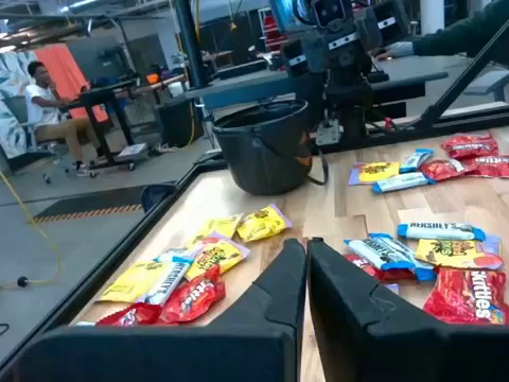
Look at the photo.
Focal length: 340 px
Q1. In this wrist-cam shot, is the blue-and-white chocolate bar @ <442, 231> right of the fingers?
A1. Yes.

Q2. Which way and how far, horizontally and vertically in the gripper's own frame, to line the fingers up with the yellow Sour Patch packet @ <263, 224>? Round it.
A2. It's 3 centimetres left and 16 centimetres down.

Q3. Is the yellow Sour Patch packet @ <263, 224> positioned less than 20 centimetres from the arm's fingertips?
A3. No.

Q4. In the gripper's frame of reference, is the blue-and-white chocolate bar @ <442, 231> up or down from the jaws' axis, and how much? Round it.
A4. Move 12 centimetres down.

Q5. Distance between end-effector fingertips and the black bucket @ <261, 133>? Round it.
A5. I estimate 45 centimetres.

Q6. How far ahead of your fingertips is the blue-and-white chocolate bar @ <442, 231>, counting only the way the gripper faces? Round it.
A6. The blue-and-white chocolate bar @ <442, 231>: 27 centimetres.

